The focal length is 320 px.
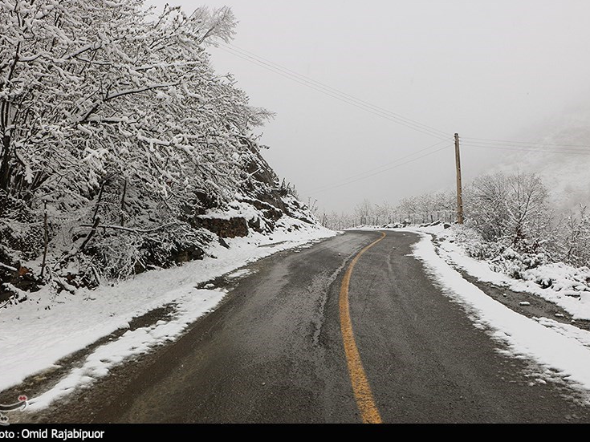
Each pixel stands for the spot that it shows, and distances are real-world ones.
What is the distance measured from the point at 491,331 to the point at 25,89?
380 inches

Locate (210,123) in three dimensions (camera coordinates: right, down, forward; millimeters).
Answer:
(-2174, -2504, 8254)

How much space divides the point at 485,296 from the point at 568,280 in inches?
92.7

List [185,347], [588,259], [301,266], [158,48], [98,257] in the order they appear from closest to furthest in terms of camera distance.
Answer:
[185,347] → [158,48] → [98,257] → [301,266] → [588,259]

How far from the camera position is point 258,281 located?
8953 millimetres

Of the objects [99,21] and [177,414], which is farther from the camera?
[99,21]

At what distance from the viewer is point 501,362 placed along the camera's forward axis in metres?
4.06

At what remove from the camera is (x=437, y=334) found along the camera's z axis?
500cm

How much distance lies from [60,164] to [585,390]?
8.87 metres

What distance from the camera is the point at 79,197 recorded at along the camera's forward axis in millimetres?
7757

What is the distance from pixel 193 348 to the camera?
4.74m

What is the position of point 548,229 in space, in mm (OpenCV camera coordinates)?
(15770, 503, 19668)

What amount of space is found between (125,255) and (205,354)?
16.9 ft

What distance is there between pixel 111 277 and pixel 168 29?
6.26m

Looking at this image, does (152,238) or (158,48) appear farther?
(152,238)

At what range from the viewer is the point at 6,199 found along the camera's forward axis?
7.04 metres

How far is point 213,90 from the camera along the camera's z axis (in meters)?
10.8

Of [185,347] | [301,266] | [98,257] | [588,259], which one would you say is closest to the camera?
[185,347]

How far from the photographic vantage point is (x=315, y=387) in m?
3.49

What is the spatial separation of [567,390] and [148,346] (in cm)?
532

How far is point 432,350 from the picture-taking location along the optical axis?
174 inches

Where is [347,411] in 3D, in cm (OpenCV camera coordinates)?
(51, 181, 304)

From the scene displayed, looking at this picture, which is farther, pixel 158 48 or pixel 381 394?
pixel 158 48
